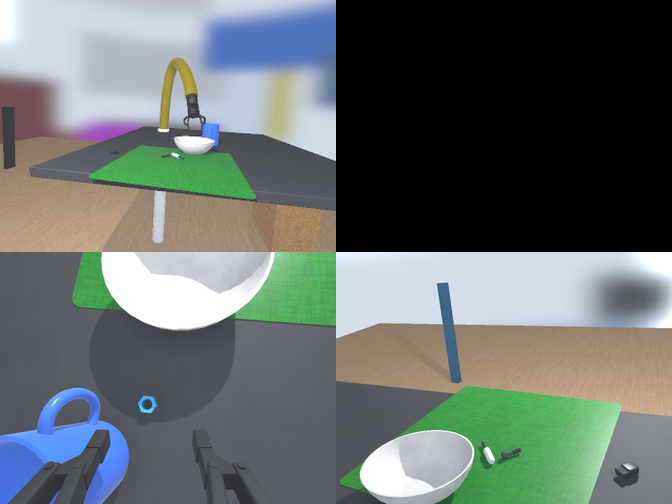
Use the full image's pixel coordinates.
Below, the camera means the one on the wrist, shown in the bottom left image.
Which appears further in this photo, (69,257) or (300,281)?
(69,257)

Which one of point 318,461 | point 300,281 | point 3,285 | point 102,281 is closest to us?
point 318,461

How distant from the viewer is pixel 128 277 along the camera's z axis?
0.218 metres

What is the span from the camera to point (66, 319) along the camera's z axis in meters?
0.249

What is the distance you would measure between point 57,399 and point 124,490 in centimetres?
13.9

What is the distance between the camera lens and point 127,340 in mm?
233

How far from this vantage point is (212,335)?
8.67 inches

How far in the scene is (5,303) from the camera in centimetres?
26.6

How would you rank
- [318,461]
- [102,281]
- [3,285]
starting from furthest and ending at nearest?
[3,285] > [102,281] > [318,461]

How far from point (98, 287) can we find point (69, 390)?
0.566ft

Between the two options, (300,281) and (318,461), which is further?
(300,281)

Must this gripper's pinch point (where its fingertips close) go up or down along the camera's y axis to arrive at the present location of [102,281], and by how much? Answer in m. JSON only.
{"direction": "up", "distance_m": 0.181}

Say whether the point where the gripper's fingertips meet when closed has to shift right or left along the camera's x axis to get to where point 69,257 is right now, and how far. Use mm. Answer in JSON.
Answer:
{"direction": "left", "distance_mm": 135}

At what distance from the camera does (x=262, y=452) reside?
19.3cm

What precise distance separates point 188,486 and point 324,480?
141mm

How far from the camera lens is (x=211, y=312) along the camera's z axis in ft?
0.689

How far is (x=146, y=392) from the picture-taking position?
0.720ft

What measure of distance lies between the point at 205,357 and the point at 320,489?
7.22 inches

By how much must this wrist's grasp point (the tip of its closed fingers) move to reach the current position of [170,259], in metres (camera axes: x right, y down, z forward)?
(0.015, -0.202, 0.107)

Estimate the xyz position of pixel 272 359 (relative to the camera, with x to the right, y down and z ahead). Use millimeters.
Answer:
(122, -21, 207)

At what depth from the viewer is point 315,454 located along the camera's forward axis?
0.187 meters

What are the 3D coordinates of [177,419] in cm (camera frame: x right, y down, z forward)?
(1.1, 5.0, 21.0)

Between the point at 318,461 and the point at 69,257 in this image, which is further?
the point at 69,257

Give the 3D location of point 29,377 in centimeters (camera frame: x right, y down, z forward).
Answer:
(-19.1, 0.0, 24.3)

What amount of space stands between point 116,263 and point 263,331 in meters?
0.192

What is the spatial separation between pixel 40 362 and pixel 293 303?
0.337 metres

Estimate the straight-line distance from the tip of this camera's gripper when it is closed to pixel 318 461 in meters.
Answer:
0.185
